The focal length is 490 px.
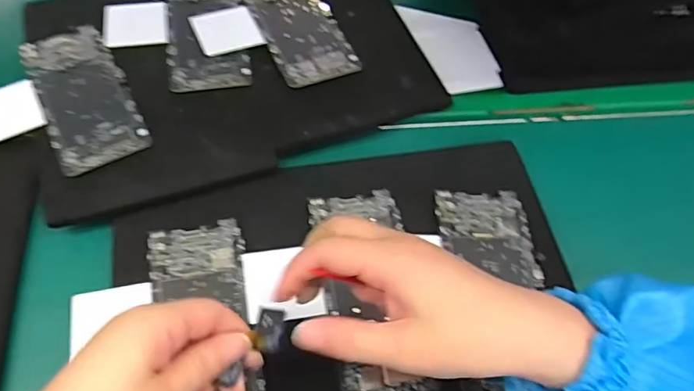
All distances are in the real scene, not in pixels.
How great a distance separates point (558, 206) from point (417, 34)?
515 millimetres

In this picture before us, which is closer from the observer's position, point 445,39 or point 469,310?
point 469,310

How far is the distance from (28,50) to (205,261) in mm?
262

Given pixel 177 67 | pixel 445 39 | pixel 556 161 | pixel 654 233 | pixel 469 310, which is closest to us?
pixel 469 310

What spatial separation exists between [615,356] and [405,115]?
10.22 inches

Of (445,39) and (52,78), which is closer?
(52,78)

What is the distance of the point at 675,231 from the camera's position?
28.43 inches

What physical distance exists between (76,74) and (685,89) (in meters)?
0.65

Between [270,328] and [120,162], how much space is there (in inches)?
8.41

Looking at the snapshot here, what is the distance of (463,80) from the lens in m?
0.46

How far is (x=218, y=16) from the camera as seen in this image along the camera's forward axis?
465mm

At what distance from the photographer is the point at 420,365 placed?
0.23 meters

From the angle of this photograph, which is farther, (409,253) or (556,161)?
(556,161)

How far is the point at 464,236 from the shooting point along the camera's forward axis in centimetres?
40.3

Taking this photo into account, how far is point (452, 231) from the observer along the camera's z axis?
404 mm

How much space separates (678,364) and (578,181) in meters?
0.61

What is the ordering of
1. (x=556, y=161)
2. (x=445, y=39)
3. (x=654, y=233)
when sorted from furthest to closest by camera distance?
(x=556, y=161) → (x=654, y=233) → (x=445, y=39)

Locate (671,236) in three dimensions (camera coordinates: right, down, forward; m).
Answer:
(0.452, 0.057, 0.732)

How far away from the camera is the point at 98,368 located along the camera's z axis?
204 mm

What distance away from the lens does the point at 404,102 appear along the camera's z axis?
444 mm

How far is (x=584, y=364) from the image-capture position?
23.6 centimetres

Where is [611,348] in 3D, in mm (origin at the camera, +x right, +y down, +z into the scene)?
(119, 69, 236)

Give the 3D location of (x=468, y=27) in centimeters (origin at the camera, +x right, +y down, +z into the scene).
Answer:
(12.2, -17.0, 50.7)
